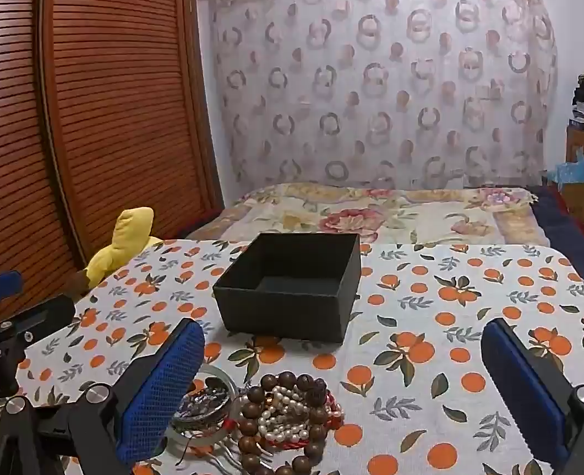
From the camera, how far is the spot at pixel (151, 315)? 40.1 centimetres
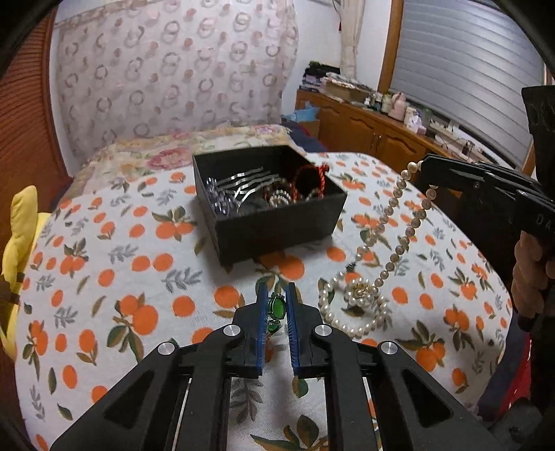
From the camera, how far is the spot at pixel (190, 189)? 27.2 centimetres
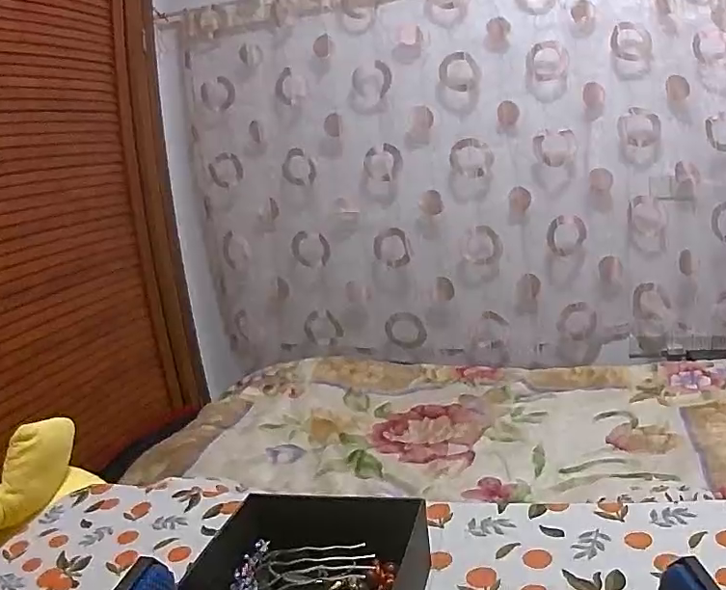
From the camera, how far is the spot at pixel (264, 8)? 220.7 centimetres
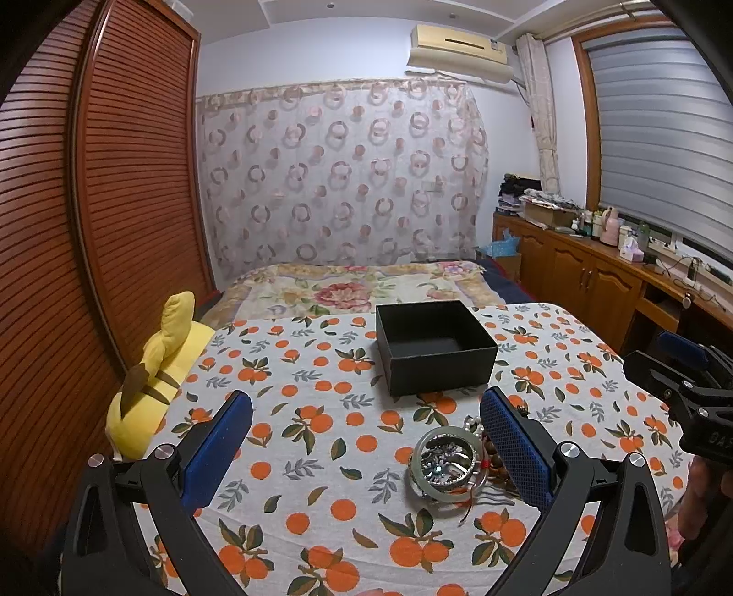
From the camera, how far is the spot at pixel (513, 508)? 17.5 centimetres
